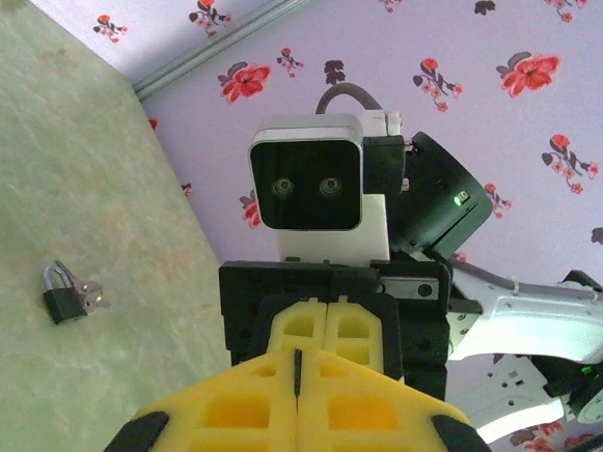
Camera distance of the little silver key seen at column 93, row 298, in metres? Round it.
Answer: 0.38 m
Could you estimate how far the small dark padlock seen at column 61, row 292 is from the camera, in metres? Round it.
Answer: 0.33 m
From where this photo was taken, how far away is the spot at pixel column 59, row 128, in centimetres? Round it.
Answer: 48 cm
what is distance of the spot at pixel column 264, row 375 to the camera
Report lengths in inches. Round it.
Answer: 3 in
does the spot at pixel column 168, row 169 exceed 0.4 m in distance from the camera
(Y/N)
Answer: Y
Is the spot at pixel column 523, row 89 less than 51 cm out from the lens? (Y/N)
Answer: N
